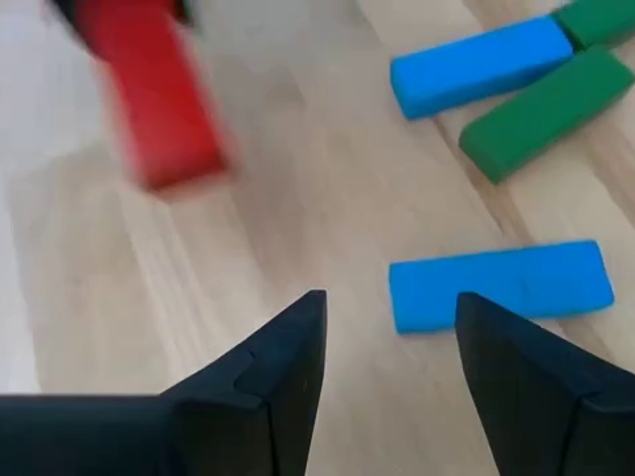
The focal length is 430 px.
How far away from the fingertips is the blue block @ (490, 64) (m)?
Roughly 0.132 meters.
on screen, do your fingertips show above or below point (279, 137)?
Below.
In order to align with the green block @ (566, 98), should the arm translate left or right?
Right.
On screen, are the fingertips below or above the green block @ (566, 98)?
Below.
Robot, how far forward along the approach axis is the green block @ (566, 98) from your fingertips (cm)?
Roughly 8.8 centimeters.
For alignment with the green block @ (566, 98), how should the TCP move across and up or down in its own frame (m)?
Right 0.077 meters and up 0.051 meters.
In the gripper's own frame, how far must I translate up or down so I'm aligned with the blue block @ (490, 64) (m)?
Up 0.065 meters.
